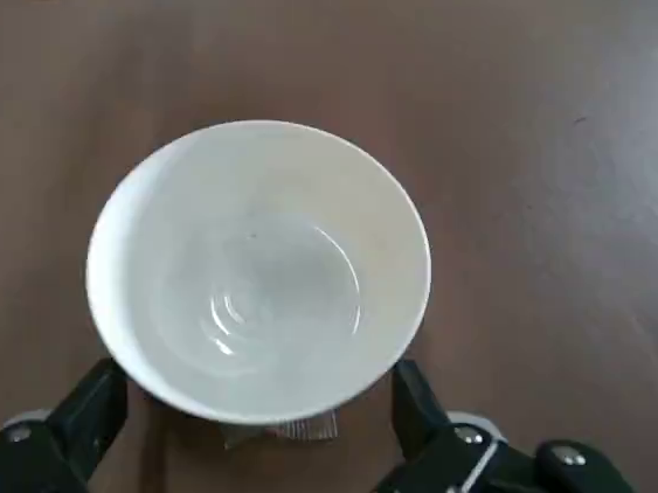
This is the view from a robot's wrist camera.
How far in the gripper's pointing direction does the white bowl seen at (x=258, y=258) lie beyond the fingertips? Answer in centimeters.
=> 2.7 cm.
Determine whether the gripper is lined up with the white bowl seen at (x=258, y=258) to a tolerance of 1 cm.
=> No.
